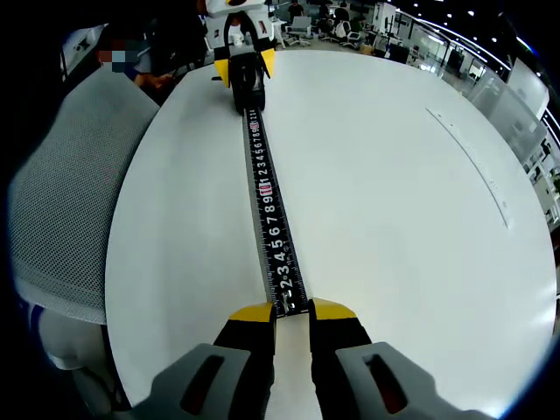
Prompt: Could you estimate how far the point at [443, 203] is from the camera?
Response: Somewhere near 16.3 cm.

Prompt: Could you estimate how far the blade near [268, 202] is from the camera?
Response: Somewhere near 15.2 cm.

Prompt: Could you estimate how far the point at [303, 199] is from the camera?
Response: Somewhere near 16.8 cm.

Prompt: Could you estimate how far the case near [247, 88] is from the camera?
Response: Somewhere near 19.7 cm.

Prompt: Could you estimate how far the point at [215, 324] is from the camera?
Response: Somewhere near 11.8 cm.

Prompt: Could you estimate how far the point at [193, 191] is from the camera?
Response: Somewhere near 17.6 cm.

